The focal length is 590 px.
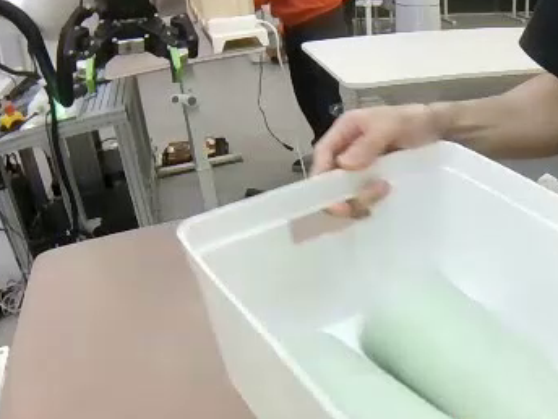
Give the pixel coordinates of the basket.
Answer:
(315, 380)

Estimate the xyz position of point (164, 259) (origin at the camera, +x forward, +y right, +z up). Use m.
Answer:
(1.004, -0.197, -0.081)

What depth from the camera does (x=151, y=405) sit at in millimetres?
695

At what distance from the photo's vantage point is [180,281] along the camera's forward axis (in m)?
0.922

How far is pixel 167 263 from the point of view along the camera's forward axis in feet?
3.239

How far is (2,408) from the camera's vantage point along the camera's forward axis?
763mm

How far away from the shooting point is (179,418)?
2.169 feet

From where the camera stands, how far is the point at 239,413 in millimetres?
643

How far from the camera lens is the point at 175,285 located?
0.919 metres

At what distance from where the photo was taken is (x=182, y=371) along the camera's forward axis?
2.413 ft
